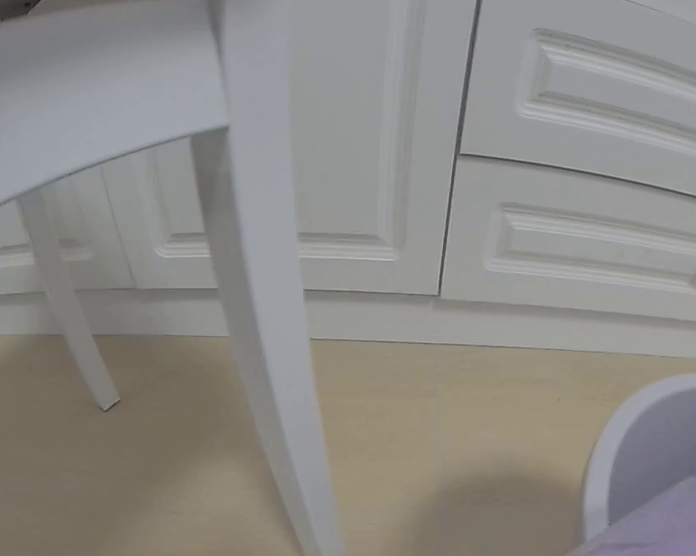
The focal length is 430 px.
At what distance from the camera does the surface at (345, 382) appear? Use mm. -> I'd estimate 527 mm.
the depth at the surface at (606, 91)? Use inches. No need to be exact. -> Looks like 15 in.
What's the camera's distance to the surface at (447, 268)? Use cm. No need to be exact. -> Looks like 51 cm.
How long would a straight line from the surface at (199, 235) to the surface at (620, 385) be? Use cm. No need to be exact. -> 58 cm or so.
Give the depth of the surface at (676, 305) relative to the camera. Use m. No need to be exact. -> I'd estimate 0.48 m.
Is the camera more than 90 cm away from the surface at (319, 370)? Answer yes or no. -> No
